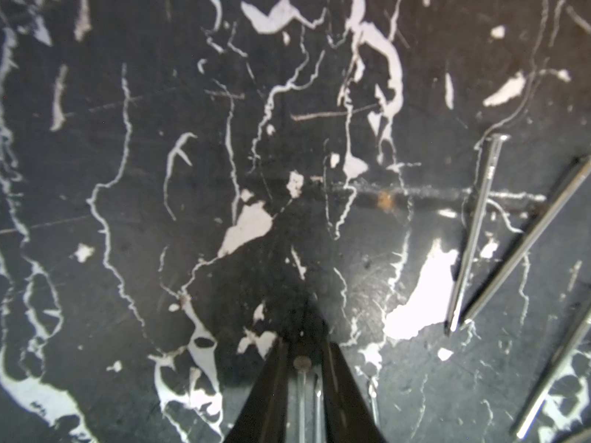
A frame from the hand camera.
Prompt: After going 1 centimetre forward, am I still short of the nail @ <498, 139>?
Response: yes

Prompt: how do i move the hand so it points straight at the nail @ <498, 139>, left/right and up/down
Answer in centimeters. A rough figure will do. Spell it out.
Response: seven centimetres right; seven centimetres up

